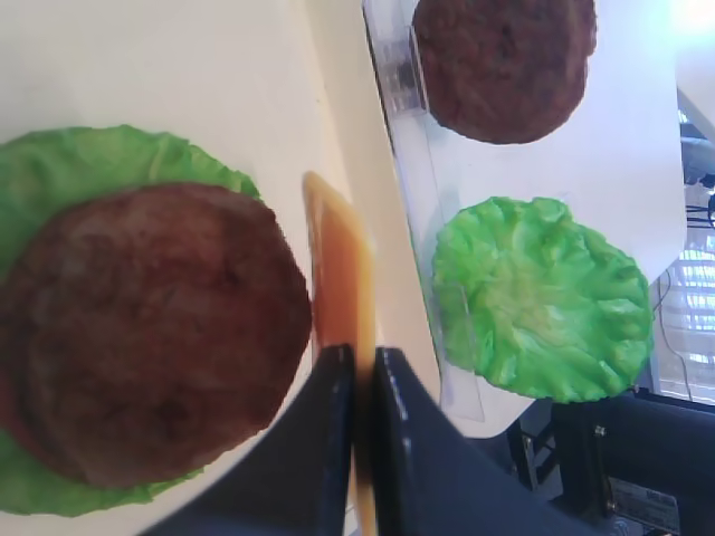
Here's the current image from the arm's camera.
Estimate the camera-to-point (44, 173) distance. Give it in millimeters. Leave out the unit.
156

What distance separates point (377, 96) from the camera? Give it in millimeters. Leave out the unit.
243

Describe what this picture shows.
A close-up wrist-camera view shows an orange-tipped gripper over a pale surface with brown patties and green lettuce-like pieces, with dark equipment at the lower right.

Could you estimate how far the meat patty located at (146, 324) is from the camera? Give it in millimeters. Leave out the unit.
157

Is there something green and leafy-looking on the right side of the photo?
Yes, there is.

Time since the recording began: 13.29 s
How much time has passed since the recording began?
13.29 s

